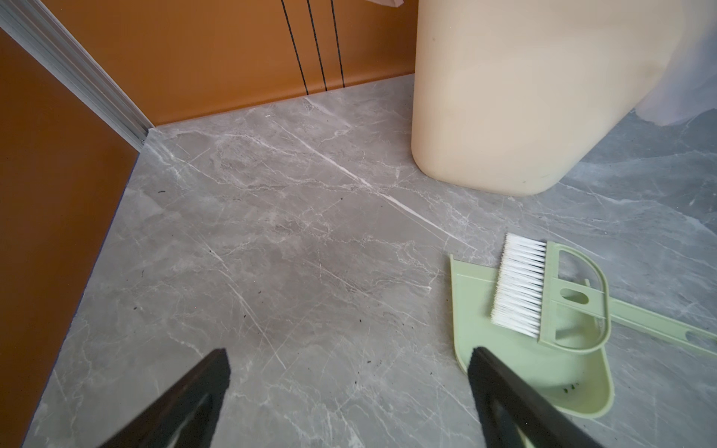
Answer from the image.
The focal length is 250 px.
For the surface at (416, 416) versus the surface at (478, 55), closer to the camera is the surface at (478, 55).
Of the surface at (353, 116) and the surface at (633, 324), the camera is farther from the surface at (353, 116).
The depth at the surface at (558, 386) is 0.223 metres.
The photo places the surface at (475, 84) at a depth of 0.211 metres.
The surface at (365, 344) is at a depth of 0.256 metres.
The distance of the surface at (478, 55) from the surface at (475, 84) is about 0.023 metres.
